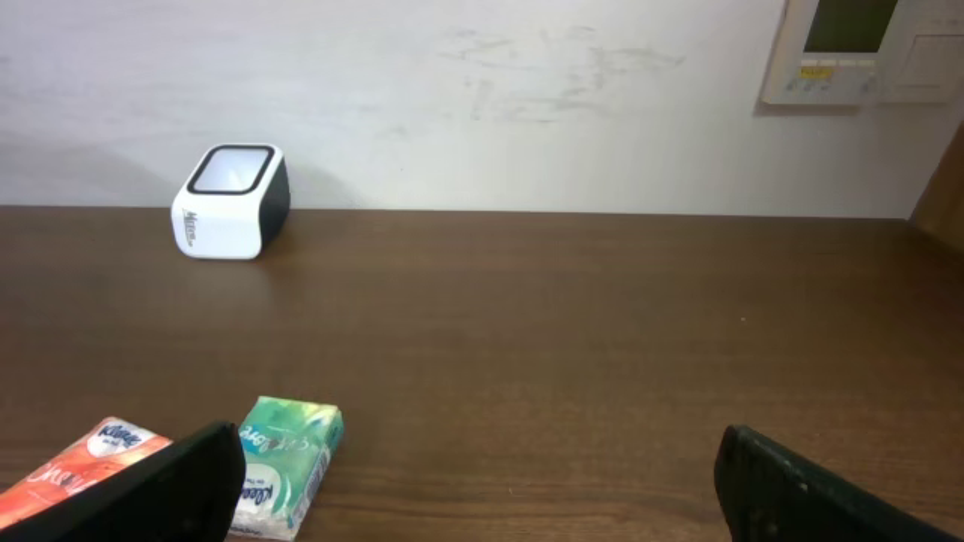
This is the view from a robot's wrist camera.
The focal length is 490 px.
The gripper needs to line up with the packet located at (289, 431); what side-to-side move does that take?
1. 10.7 centimetres right
2. 10.7 centimetres left
=> 2
How far does the hand have to reach forward to get level with the packet located at (289, 431)?
1. 23.3 centimetres
2. 14.1 centimetres
=> 2
